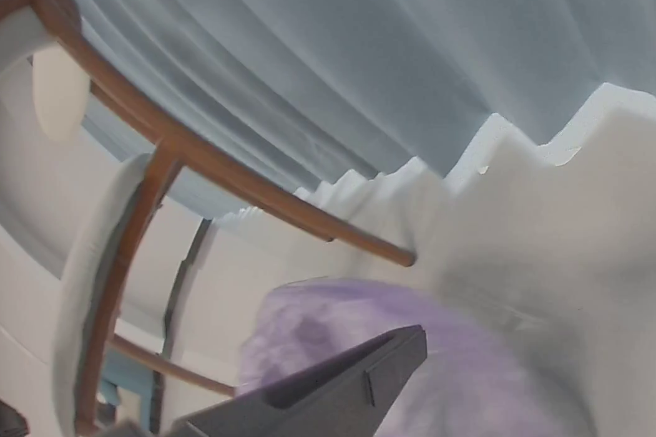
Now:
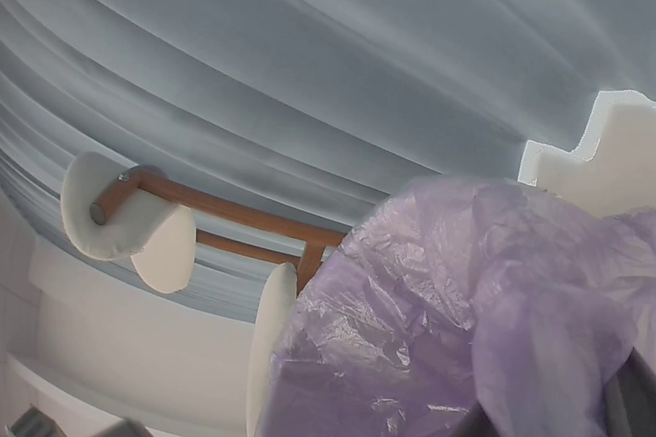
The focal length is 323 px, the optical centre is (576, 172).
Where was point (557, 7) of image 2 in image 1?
out of view
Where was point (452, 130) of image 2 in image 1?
[398, 63]
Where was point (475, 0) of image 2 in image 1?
out of view
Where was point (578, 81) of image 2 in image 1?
[583, 61]
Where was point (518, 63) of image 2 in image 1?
out of view
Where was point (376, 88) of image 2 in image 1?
out of view
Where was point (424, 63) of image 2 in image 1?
out of view
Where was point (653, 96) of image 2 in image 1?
out of view
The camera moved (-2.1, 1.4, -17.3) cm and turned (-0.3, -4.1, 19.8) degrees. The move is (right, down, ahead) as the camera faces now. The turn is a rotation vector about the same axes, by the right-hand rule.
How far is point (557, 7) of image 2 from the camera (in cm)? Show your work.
Same point in image 1: out of view, so can't triangulate
Depth ≈ 41.8 cm
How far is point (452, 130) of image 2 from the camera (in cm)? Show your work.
Same point in image 1: (398, 63)
Lens distortion: too large to triangulate
Depth ≈ 61.0 cm
